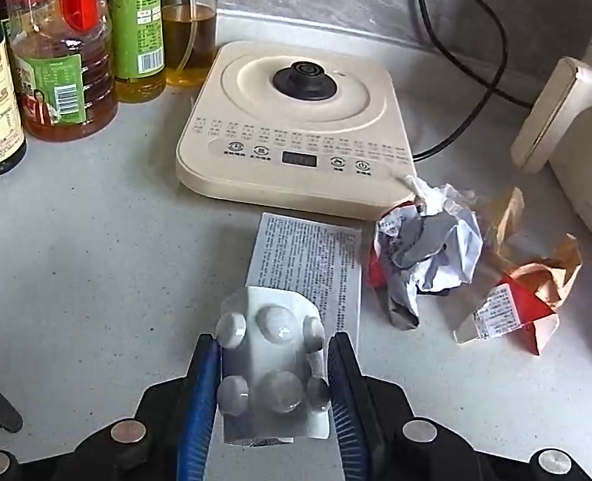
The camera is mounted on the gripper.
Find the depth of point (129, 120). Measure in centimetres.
~36.0 centimetres
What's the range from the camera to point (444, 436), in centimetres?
~7.6 centimetres
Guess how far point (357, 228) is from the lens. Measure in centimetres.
~31.2 centimetres
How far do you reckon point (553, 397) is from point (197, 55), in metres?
~0.400 metres
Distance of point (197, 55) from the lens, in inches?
~15.5 inches
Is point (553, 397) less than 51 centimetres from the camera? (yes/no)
Yes
